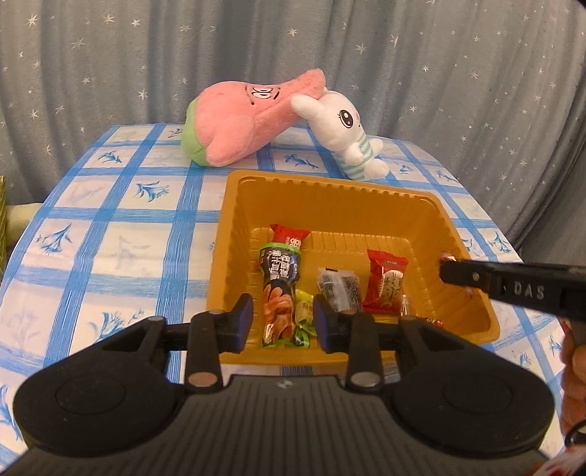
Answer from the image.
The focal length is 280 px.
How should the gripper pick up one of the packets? Pinch it gently by an edge and lift slowly so the wrapper doesn't tear.
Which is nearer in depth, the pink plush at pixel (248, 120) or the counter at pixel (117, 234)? The counter
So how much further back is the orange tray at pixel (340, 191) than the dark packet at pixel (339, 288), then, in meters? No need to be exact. Around 0.05 metres
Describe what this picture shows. A black gripper is in front of an open orange-yellow box holding several small packets, with two plush toys behind it on a blue and white checked cloth and grey star-patterned curtains in the background.
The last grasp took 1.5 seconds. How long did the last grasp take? The last grasp took 1.5 seconds.
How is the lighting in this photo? Bright and fairly even.
